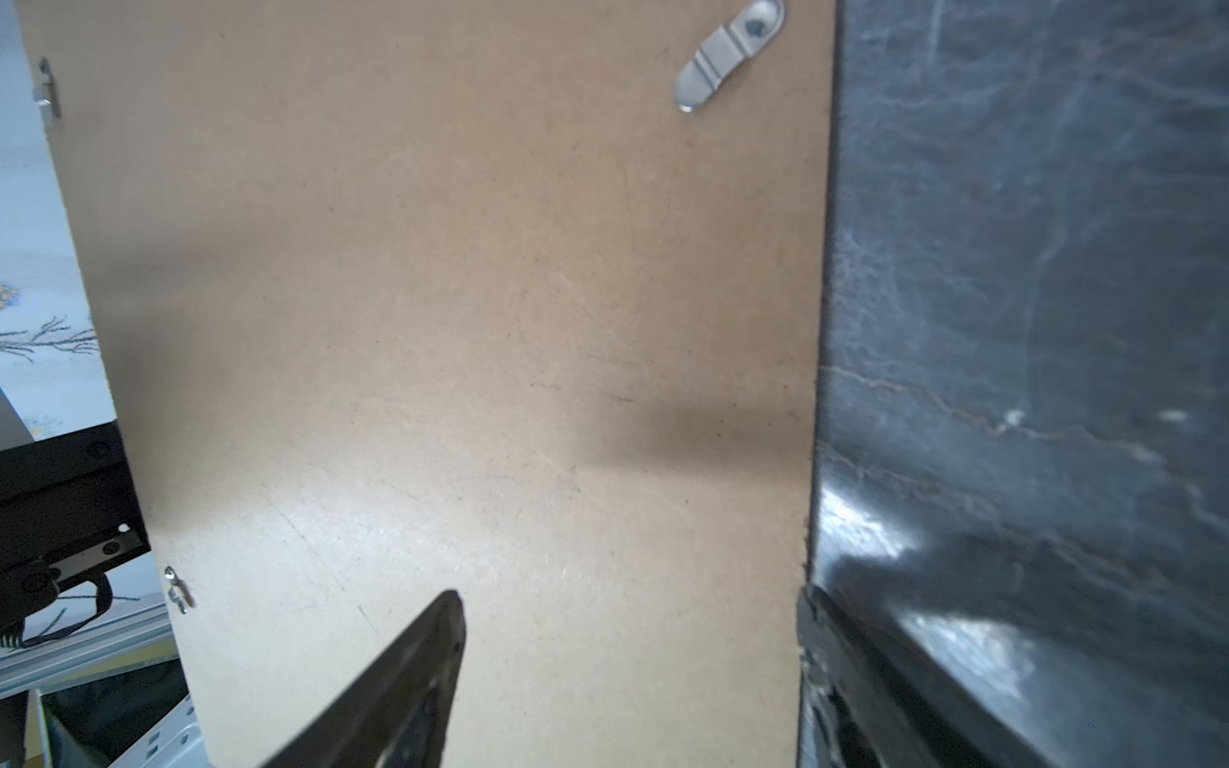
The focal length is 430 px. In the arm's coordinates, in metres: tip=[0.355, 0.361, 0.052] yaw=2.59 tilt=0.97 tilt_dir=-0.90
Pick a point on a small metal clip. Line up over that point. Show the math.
Small metal clip: at (744, 36)
Going straight down, the gripper lands at: (713, 565)
Error right in the picture: about 0.005 m
Error up in the picture: about 0.111 m
Picture right, in the arm's axes = (cos(yaw), sin(yaw)) = (cos(2.59), sin(2.59)) = (-0.852, 0.524)
Picture up, in the arm's axes = (-sin(yaw), cos(yaw)) = (-0.524, -0.852)
Move = error right * picture right + error up * picture up = 0.005 * (-0.852, 0.524) + 0.111 * (-0.524, -0.852) = (-0.062, -0.092) m
New position = tip + move = (0.355, 0.361) + (-0.062, -0.092) = (0.293, 0.269) m
Distance to move = sqrt((-0.062)^2 + (-0.092)^2) = 0.111 m
Lined up before moving (within 0.02 m)? 0.111 >= 0.02, so no
